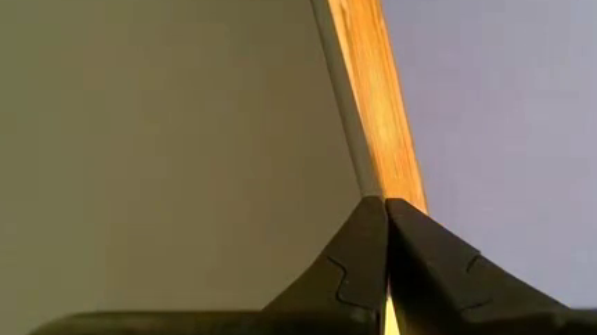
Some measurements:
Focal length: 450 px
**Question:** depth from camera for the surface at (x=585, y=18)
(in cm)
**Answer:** 16.8 cm

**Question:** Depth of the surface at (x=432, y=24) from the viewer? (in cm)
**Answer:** 17.6 cm

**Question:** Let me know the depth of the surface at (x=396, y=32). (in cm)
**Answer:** 17.8 cm

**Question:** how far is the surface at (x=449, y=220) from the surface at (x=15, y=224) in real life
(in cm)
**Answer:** 17.5 cm

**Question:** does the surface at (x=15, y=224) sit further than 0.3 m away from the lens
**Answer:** no

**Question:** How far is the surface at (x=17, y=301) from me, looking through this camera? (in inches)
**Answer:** 7.7 in

